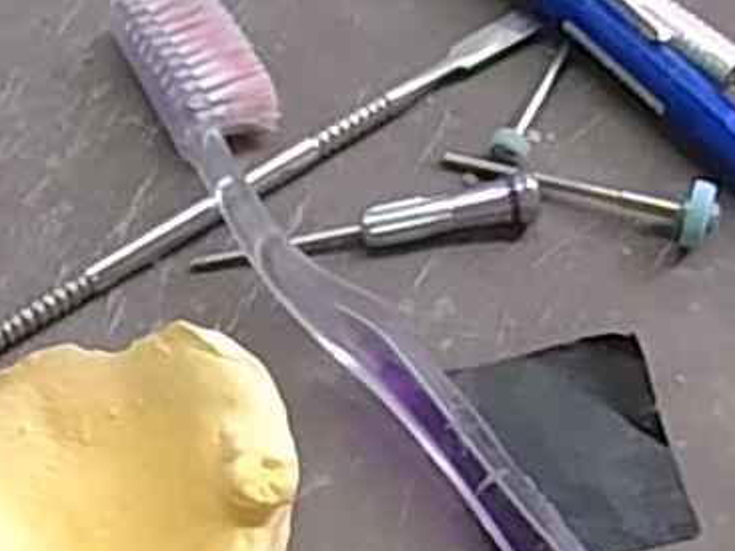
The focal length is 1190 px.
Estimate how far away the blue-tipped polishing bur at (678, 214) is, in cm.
20.2
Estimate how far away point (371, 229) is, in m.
0.201
